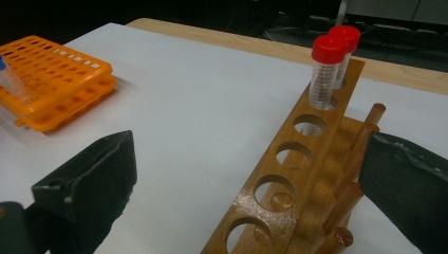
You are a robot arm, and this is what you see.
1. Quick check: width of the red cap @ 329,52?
2.1 cm
